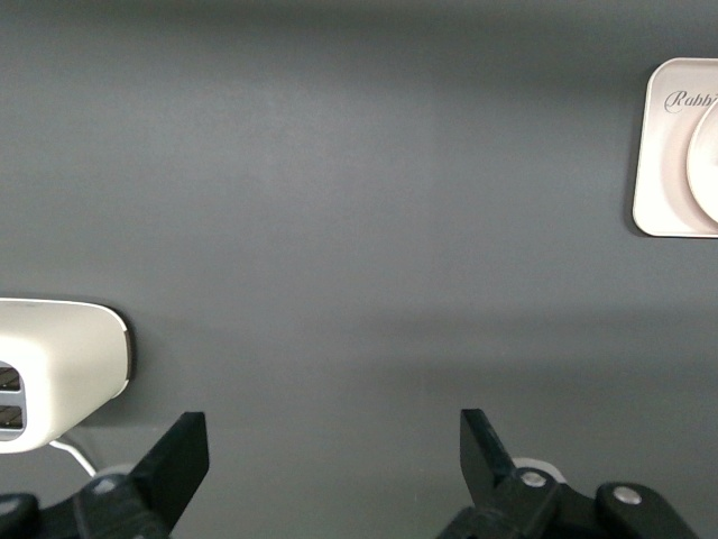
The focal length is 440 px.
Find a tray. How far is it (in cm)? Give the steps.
Pixel: (662, 168)
Endpoints: (675, 58), (675, 235)
Apparent span = 235 - 58 = 177 px
True span: about 22.3 cm
Distance from the camera = focal length * true span / apparent span = 440 * 22.3 / 177 = 55.4 cm
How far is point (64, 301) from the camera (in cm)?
58.3
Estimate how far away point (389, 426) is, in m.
0.618
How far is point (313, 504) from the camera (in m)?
0.636
